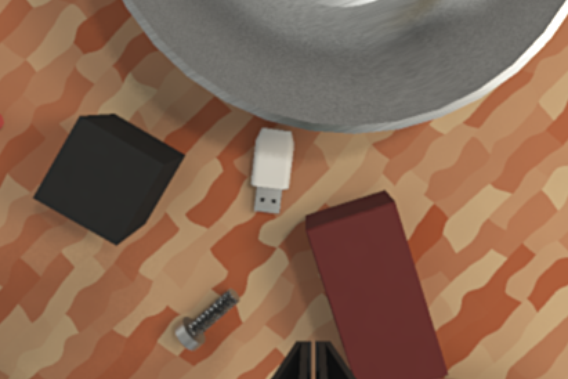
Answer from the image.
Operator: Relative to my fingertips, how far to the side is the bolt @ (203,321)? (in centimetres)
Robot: 5.1cm to the left.
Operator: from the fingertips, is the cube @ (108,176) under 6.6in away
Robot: Yes.
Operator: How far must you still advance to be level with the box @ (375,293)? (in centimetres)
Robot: 8.4cm.
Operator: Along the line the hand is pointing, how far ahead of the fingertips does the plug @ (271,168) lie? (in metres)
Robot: 0.105m.
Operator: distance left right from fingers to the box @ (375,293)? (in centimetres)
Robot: 2.7cm to the right.
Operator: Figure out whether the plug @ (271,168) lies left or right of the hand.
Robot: Left.
